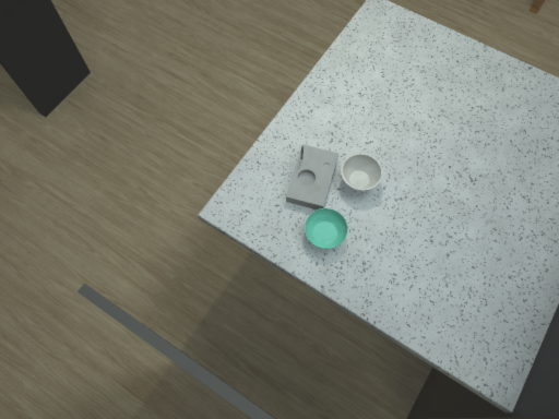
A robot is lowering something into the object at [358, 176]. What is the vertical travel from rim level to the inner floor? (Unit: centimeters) 4.2
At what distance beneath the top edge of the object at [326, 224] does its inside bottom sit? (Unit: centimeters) 3.1
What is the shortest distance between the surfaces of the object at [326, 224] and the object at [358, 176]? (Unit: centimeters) 6.8
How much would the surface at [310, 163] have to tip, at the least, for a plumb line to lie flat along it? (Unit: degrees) 90
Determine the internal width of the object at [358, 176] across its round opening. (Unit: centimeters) 9.2
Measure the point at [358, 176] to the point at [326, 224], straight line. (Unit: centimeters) 15.3
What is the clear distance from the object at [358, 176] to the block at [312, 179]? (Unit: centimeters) 2.0
